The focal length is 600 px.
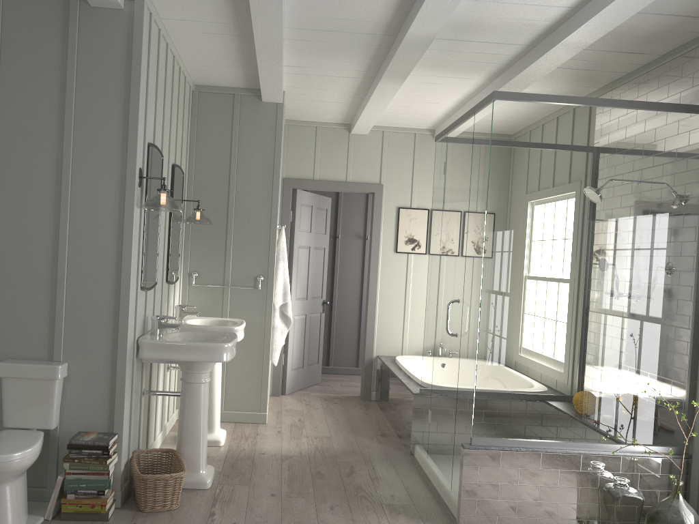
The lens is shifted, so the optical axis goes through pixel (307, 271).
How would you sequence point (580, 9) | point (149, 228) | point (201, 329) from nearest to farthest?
1. point (580, 9)
2. point (149, 228)
3. point (201, 329)

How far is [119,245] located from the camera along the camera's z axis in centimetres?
325

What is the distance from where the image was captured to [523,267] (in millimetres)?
3249

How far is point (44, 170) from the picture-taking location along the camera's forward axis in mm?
3221

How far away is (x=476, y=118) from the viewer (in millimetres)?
3498

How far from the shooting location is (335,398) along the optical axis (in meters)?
6.16

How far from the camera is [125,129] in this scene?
323 cm

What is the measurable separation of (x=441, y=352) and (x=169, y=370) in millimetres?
2061

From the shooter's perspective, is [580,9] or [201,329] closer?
[580,9]

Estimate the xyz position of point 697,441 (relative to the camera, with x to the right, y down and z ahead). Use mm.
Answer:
(2080, 908, 3213)

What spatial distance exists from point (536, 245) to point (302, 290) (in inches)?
132

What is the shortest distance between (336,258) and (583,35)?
4.45 metres

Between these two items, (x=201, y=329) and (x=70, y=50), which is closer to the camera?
(x=70, y=50)

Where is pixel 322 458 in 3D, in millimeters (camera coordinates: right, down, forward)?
(107, 1327, 4270)

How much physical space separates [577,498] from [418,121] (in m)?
3.71

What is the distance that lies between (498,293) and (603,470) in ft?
3.64

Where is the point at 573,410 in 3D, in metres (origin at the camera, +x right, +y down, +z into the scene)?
(1.45, 0.76, 3.28)

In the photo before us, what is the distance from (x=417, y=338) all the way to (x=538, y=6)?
3.66 meters

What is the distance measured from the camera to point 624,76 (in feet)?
13.5

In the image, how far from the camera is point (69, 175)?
127 inches

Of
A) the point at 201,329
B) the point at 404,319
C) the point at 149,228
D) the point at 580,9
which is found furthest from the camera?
the point at 404,319

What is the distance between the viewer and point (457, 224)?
377 centimetres

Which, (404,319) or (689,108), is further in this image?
(404,319)
